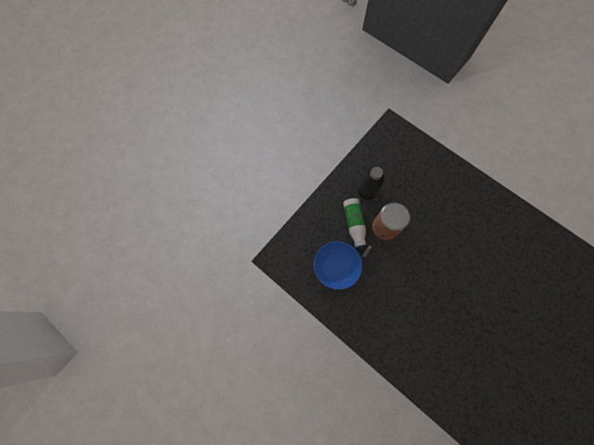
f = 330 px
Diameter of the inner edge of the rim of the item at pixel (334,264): 12.2 centimeters
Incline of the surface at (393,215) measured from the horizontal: 0 deg
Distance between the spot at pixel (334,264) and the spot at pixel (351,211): 15.1 centimeters
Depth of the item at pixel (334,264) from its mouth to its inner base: 3.7 centimeters
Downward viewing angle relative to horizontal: 73 deg
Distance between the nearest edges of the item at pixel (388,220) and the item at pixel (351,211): 2.4 centimeters
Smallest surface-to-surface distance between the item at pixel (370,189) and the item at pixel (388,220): 5.4 centimeters
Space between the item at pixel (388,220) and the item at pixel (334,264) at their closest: 8.0 centimeters
